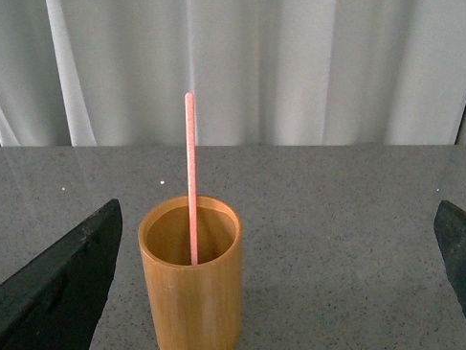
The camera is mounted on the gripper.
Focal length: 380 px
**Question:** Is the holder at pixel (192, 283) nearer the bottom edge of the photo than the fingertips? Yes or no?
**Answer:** Yes.

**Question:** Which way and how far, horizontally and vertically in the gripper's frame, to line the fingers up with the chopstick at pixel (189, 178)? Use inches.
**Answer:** 2.0 inches left and 5.2 inches down.

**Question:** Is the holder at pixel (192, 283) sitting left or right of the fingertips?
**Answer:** Left.

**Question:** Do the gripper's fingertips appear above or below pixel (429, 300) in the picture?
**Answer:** Above.

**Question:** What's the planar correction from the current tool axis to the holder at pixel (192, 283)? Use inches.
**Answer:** 1.7 inches left and 6.5 inches down.

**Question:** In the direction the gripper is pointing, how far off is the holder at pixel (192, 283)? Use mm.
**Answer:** About 103 millimetres.

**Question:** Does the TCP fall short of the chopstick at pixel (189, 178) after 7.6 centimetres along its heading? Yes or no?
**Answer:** Yes.

